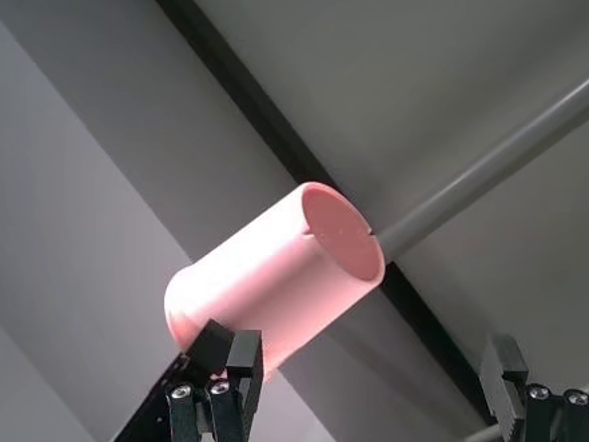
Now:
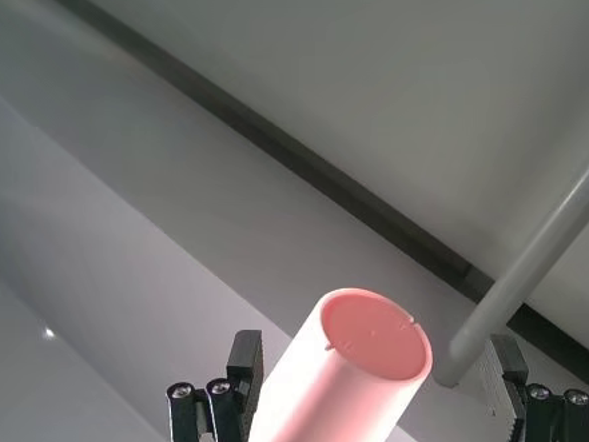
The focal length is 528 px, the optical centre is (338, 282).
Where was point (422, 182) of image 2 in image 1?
[333, 116]
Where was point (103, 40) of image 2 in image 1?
out of view
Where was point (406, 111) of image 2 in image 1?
[339, 39]
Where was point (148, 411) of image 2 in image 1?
out of view
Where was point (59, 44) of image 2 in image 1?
out of view
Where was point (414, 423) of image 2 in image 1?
hidden
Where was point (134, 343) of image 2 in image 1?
out of view
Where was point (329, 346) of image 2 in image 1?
[307, 231]
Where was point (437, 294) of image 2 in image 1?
hidden
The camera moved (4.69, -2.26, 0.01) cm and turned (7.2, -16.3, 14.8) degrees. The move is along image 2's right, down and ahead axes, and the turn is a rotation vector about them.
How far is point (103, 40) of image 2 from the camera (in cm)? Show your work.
Match in image 1: out of view, so can't triangulate
Depth ≈ 124.0 cm
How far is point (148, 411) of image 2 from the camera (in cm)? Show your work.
Match in image 1: out of view, so can't triangulate
Depth ≈ 111.8 cm
